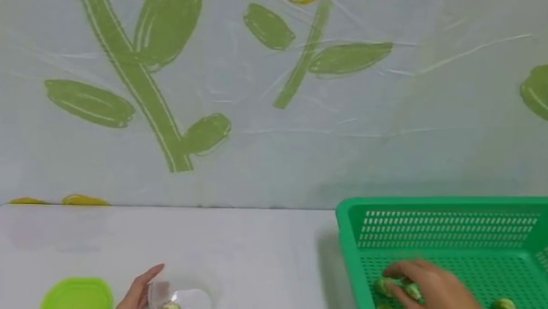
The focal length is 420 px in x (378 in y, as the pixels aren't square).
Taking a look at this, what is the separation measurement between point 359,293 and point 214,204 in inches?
12.22

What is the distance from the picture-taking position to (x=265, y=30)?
50.2 centimetres

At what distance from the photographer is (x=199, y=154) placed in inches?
24.98

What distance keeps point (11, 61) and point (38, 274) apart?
0.351 m

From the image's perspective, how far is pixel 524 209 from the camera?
26.31 inches

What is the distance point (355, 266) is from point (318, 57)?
0.289 m

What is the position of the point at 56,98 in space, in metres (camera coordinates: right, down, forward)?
(-0.283, -0.083, 0.521)

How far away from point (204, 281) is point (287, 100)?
1.039 ft

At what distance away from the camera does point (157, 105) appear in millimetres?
570

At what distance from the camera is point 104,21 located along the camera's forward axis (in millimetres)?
475

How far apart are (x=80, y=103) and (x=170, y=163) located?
17.6 centimetres

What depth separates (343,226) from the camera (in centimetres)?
60.0

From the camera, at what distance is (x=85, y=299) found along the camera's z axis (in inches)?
22.34

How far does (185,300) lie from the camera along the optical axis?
0.586m

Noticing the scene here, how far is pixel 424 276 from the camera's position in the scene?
1.607 ft

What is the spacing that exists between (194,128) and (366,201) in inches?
10.60

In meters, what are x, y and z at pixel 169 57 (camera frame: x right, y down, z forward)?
(-0.130, -0.132, 0.518)

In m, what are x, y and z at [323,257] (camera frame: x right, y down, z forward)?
(0.077, 0.179, 0.670)
